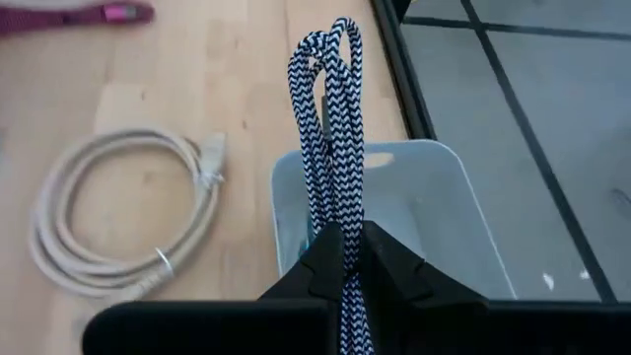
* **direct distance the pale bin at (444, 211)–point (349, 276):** 174 mm
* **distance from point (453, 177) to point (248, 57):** 249 mm
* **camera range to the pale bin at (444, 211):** 245 mm
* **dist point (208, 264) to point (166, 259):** 31 mm
